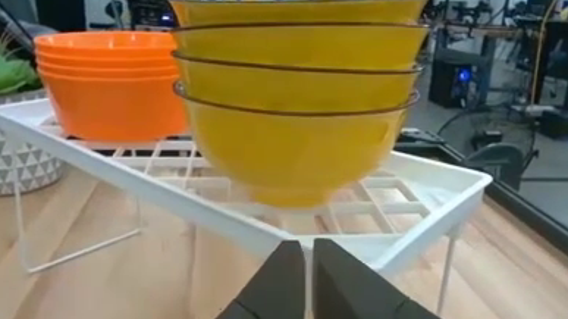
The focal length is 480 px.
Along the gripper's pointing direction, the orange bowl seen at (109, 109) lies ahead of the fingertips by 20.3 cm.
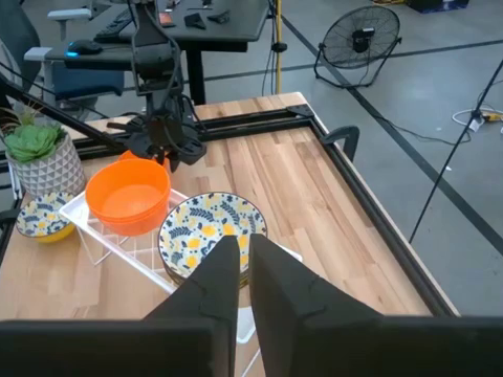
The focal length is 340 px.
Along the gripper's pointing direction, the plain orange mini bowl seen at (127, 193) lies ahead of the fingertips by 39.3 cm.
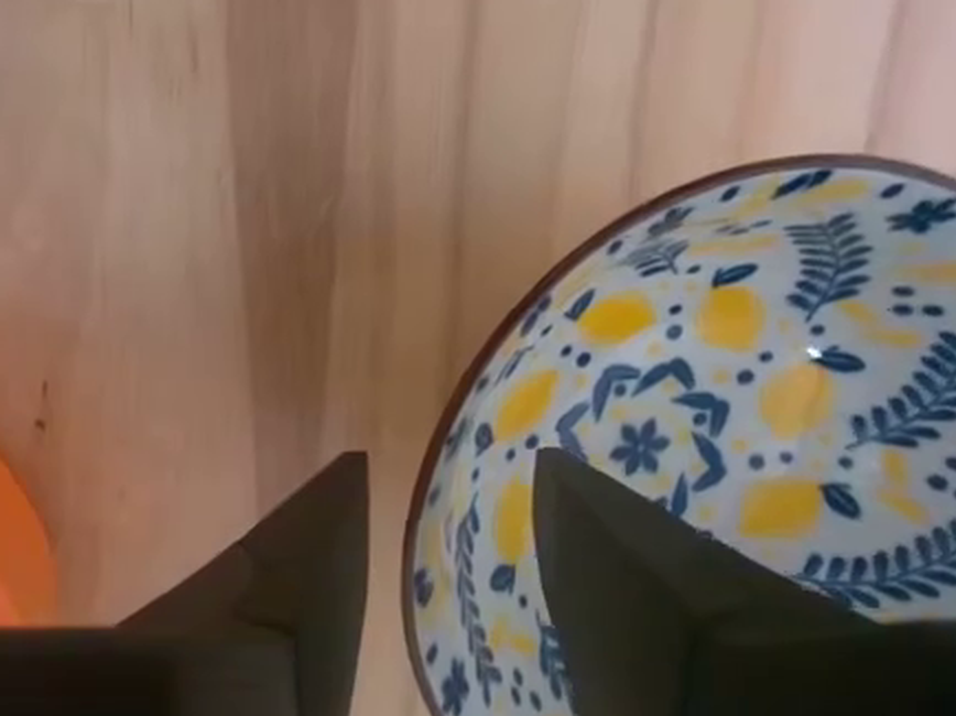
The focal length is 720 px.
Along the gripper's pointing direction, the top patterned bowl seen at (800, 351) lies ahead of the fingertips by 3.7 cm.
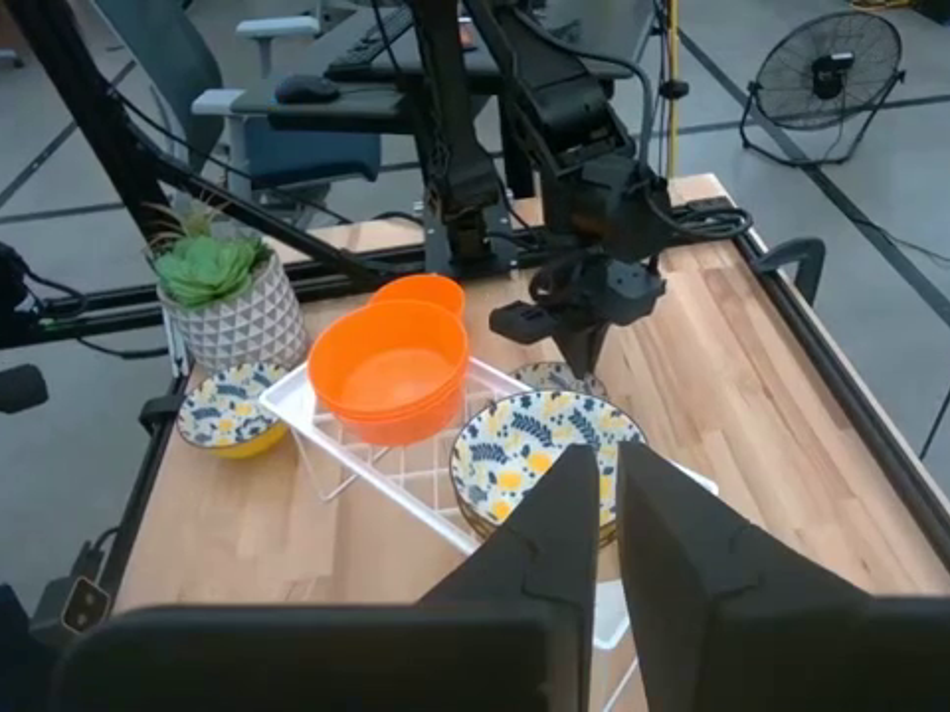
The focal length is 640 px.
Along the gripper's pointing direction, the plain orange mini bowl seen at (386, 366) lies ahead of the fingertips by 39.3 cm.
